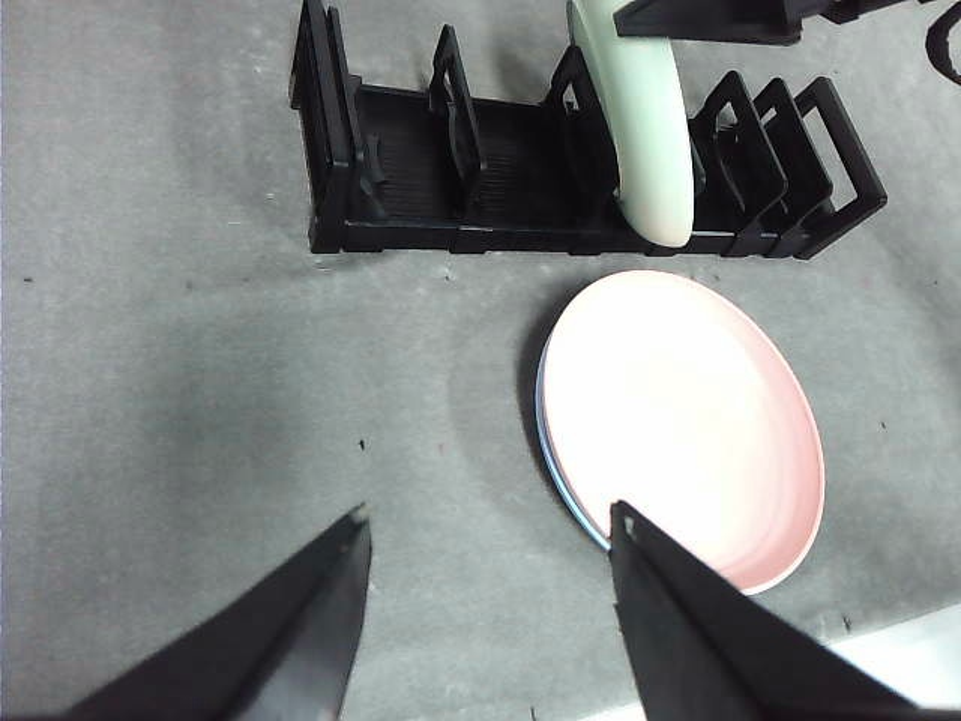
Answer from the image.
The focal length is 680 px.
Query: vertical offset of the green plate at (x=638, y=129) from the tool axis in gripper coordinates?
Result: Up: 5.9 cm
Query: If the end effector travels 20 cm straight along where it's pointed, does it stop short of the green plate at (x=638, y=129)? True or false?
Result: True
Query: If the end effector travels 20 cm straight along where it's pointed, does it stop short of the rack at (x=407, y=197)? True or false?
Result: True
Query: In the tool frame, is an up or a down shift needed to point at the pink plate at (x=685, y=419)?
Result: Down
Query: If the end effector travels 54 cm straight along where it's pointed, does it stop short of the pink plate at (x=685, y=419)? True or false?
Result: False
